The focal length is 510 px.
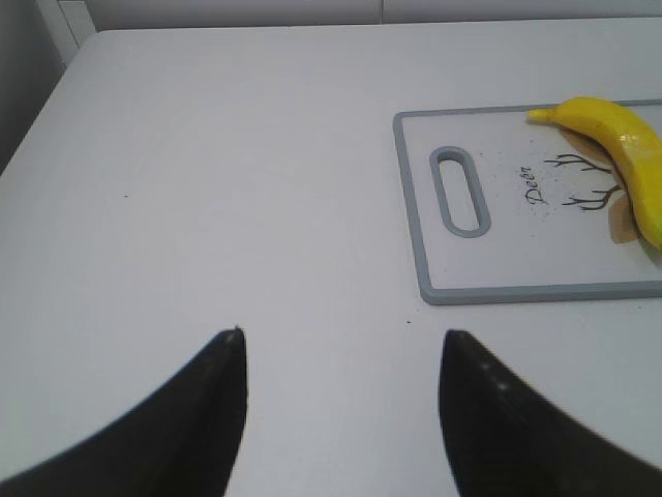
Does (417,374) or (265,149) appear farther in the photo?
(265,149)

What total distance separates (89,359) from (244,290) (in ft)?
0.381

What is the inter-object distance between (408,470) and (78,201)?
1.186 feet

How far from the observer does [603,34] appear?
2.062 feet

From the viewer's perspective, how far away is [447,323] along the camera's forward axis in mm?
368

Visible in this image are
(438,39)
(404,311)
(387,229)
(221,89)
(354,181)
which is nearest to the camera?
(404,311)

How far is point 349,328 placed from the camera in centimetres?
36.7

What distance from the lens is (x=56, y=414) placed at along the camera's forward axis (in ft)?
1.087

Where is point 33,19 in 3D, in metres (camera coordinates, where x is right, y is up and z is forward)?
(-0.378, 0.270, 0.652)

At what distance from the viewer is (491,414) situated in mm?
87

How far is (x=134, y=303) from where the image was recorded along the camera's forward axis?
388 mm

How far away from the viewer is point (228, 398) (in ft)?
0.332

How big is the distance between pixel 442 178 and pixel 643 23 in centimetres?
40.2

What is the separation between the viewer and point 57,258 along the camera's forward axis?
421 mm

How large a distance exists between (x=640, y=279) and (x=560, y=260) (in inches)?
2.24

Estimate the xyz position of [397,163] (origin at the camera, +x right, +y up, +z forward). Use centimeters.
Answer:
(6.4, 6.5, 48.6)

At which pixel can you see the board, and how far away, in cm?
(414, 207), 44.0 cm
